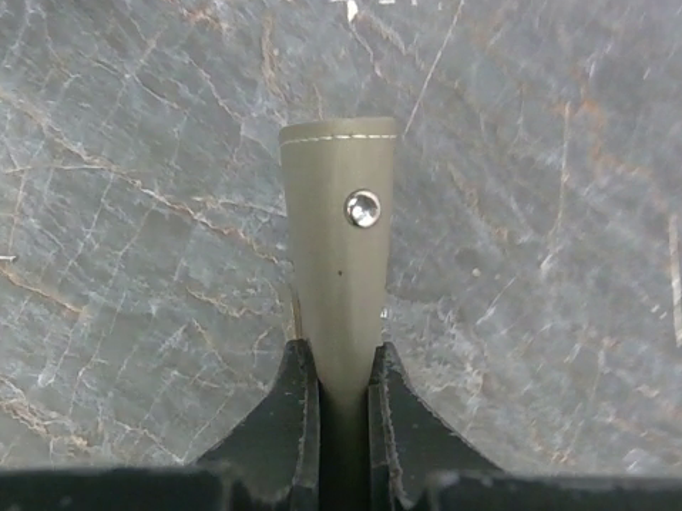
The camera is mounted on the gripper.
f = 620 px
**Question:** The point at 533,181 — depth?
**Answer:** 11.3 in

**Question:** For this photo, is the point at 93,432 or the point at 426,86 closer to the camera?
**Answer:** the point at 93,432

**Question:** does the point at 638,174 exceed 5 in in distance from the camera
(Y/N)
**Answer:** Y

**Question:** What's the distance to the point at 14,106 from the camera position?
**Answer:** 8.1 in

